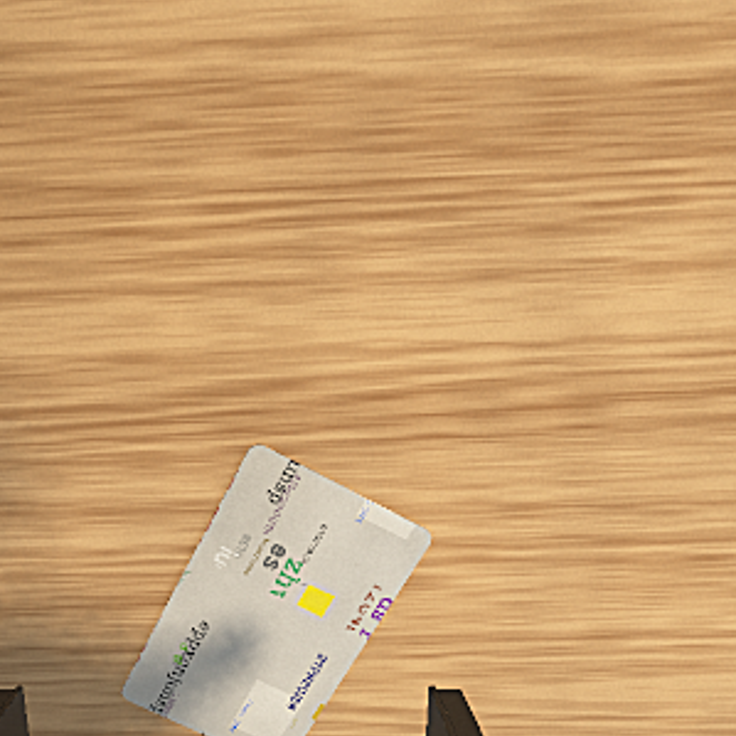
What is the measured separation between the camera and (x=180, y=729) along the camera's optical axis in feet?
0.490

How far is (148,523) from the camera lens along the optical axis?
14.3cm

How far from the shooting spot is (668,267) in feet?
0.509

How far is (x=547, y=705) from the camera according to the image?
164mm

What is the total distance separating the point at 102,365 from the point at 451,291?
3.40 inches

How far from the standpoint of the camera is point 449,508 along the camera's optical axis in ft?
0.505

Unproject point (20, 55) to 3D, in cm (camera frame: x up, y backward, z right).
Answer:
(6.6, -13.0, -7.6)

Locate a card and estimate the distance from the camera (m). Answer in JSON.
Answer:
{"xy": [274, 606], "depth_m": 0.149}

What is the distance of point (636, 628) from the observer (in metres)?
0.165

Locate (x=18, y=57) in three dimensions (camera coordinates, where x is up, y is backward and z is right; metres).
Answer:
(0.066, -0.130, -0.077)

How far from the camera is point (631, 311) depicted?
0.155 m

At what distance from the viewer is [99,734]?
0.479 ft
